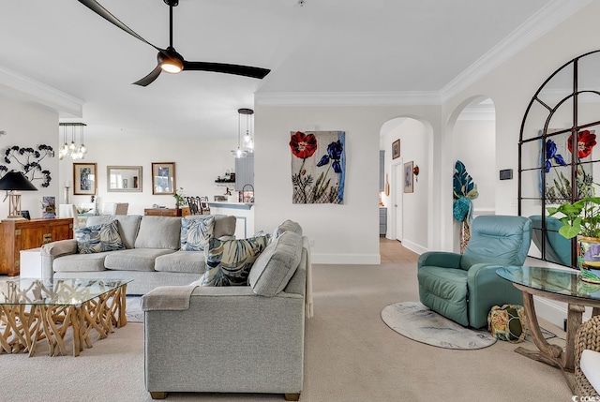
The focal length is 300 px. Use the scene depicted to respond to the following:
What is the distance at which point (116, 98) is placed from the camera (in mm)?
5203

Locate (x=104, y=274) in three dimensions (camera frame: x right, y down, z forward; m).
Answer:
(-2.10, 0.79, 3.23)

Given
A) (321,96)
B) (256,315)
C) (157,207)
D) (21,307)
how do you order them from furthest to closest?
(157,207) → (321,96) → (21,307) → (256,315)

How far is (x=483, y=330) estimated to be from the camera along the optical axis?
2523 millimetres

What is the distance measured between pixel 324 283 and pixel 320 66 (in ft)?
9.20

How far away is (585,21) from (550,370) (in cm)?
270

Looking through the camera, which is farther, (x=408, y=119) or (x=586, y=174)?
(x=408, y=119)

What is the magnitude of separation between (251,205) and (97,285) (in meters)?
2.72

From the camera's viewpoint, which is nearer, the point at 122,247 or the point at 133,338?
the point at 133,338

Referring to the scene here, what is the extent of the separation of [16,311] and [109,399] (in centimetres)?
116

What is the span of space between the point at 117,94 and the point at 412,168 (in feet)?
18.4

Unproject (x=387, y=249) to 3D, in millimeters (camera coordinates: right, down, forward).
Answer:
(1851, 1029, 6355)

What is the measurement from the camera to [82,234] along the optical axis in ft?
11.5

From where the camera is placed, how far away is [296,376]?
1624 mm

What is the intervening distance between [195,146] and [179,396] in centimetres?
772

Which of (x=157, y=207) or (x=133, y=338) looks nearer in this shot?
(x=133, y=338)

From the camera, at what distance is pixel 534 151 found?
297 centimetres

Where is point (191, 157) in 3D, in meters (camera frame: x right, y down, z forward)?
(-3.09, -1.23, 8.58)

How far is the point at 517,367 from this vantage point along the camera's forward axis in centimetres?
200

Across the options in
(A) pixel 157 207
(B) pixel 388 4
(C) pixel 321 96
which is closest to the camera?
(B) pixel 388 4

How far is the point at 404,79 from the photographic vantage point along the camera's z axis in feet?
14.1

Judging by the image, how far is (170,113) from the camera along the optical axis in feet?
20.0

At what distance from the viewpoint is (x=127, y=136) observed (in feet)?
26.8
